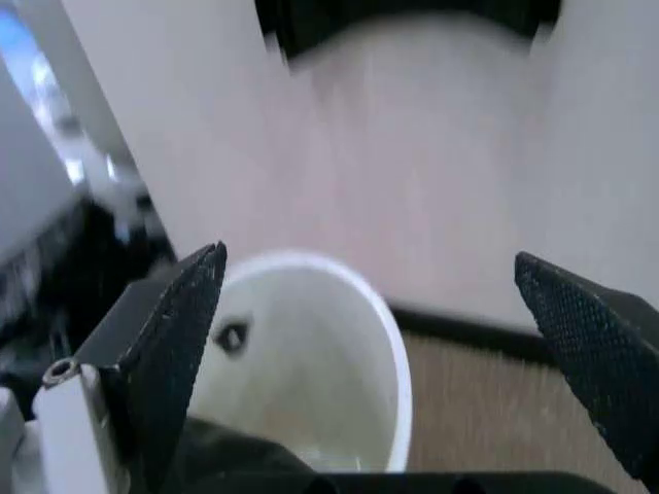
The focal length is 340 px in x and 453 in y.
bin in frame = Yes.
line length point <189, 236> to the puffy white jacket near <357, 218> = Can't see any puffy white jacket.
